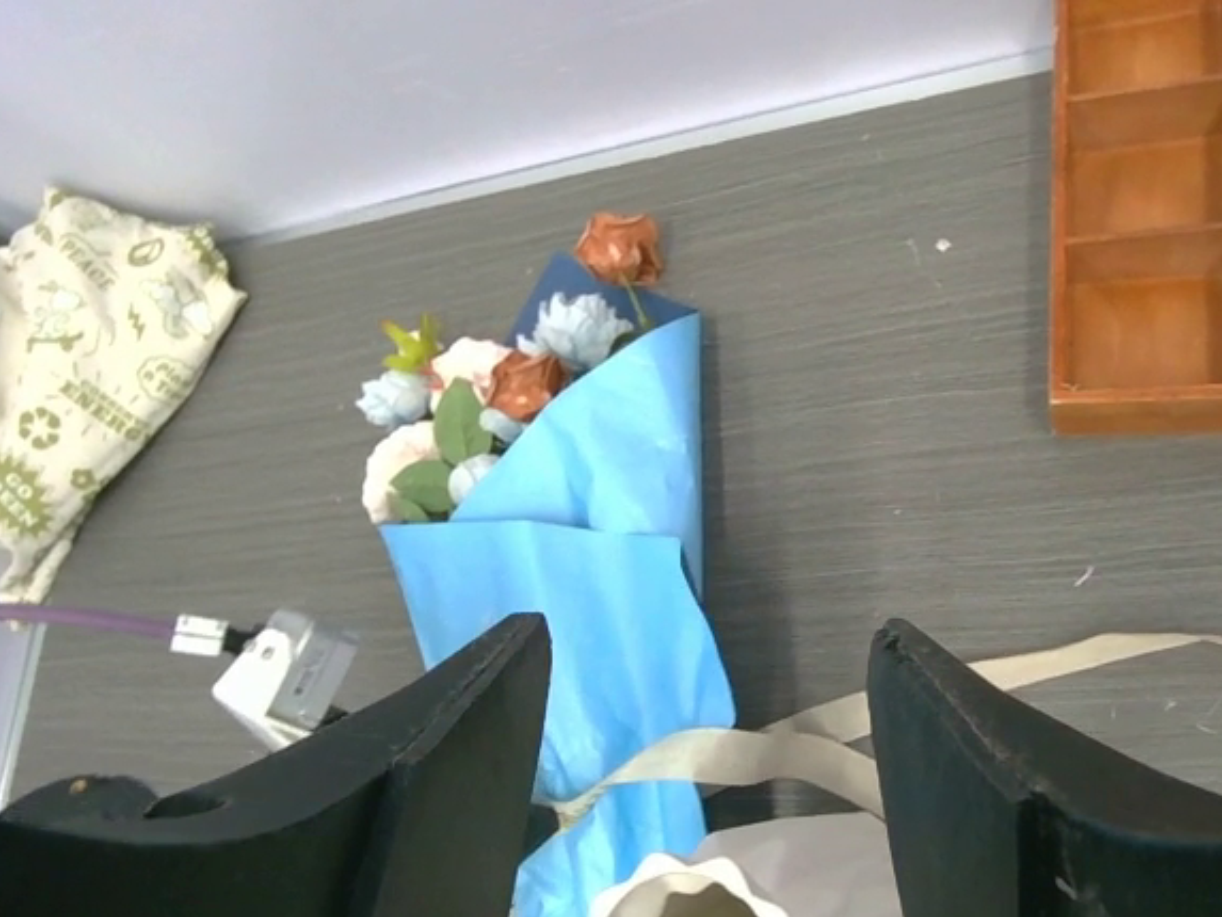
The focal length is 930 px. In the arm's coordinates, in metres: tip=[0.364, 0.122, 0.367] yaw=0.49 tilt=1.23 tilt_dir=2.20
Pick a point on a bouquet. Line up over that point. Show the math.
Bouquet: at (534, 463)
Where the gripper would land: (962, 773)
Offset right in the picture ≈ -0.210 m
Offset up in the picture ≈ 0.167 m
Picture right, in the arm's axes = (cos(yaw), sin(yaw)) = (cos(0.49), sin(0.49)) = (0.882, 0.471)
Picture up, in the arm's axes = (-sin(yaw), cos(yaw)) = (-0.471, 0.882)
Move = offset right × picture right + offset up × picture up = -0.210 × (0.882, 0.471) + 0.167 × (-0.471, 0.882) = (-0.264, 0.048) m
Goal = tip + move = (0.364, 0.122) + (-0.264, 0.048) = (0.100, 0.170) m
Length of the move = √((-0.264)² + 0.048²) = 0.268 m
Lined up before moving (within 0.02 m)? 0.268 ≥ 0.02, so no
